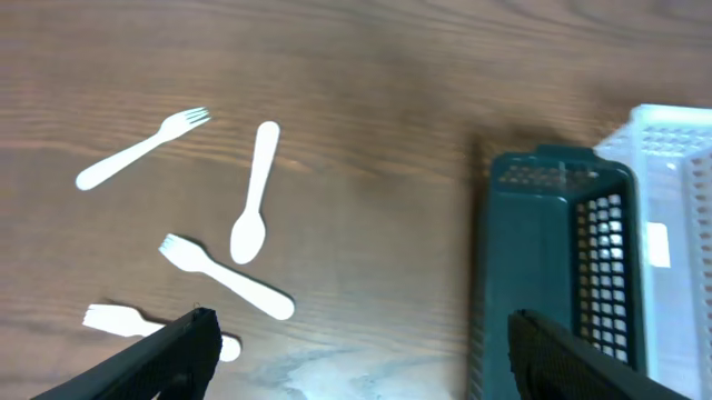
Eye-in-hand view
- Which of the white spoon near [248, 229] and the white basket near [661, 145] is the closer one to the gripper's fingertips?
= white spoon
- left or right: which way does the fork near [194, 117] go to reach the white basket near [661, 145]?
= right
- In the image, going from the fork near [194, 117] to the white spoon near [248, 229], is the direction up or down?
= down
